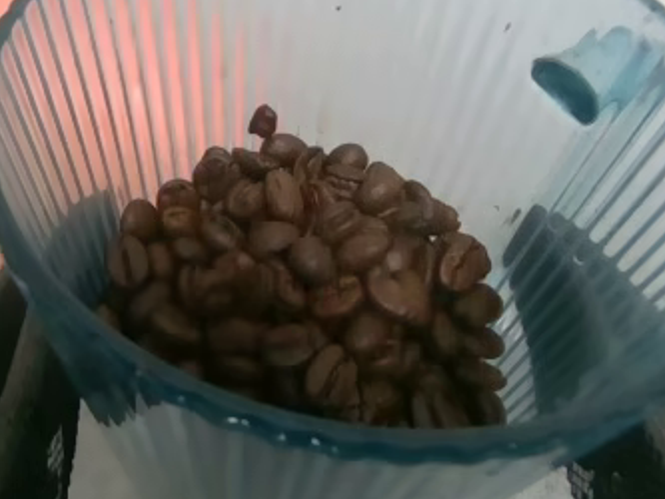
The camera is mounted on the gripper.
- What distance separates the surface at (344, 370) from the camera? Roughly is fine.
- 107 millimetres
- Based on this photo, what's the distance between the surface at (314, 172) and the surface at (114, 208)? Roughly is fine.
- 38 millimetres
- Say the depth of the surface at (586, 246). Roughly is fine.
- 117 millimetres
- Quick sanity check: the surface at (240, 20) more than 80 millimetres out from the camera? (Y/N)
- Y
- what's the real distance the surface at (240, 20) to the surface at (660, 96)
Roughly is fine.
- 74 millimetres
- Can you tell how far the surface at (64, 138) is from the camera? Roughly is fine.
- 101 millimetres
